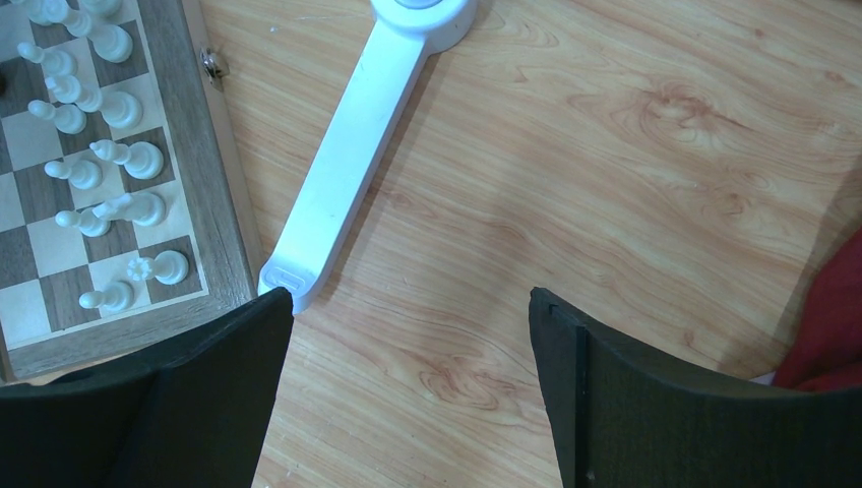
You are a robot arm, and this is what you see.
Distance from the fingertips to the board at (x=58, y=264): 21.6 cm.
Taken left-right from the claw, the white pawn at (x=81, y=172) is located 17.7 cm left.
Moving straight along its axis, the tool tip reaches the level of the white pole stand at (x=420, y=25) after 14.5 cm.
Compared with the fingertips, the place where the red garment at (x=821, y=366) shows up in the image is lower.
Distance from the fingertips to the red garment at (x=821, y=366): 20.9 cm.
